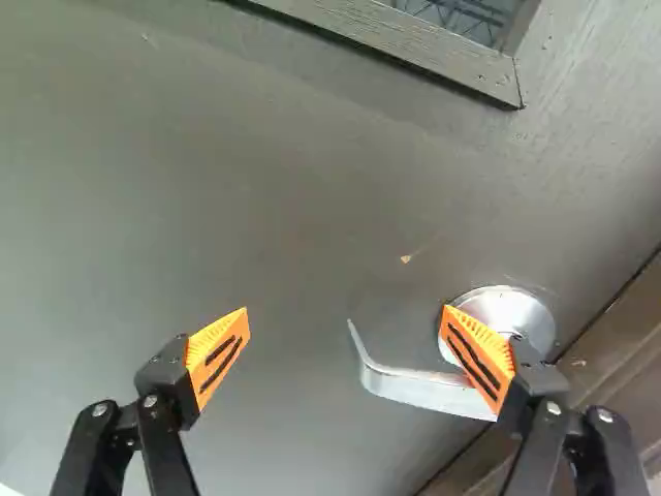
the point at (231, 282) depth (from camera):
0.221 metres
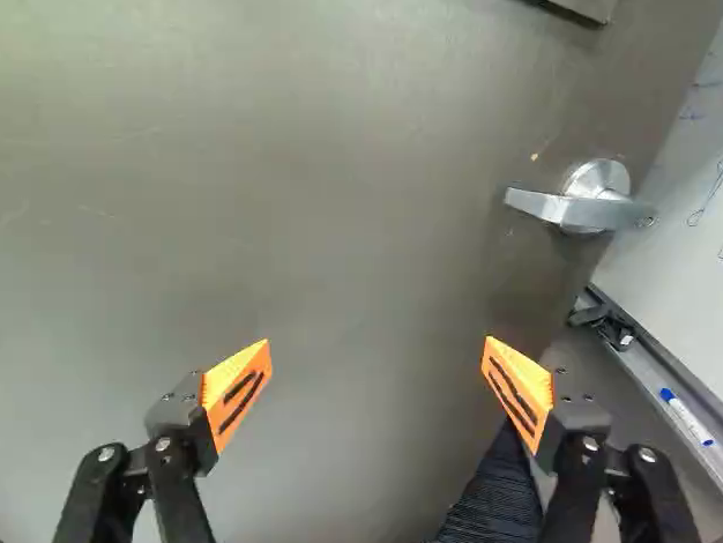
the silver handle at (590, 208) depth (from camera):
0.246 metres
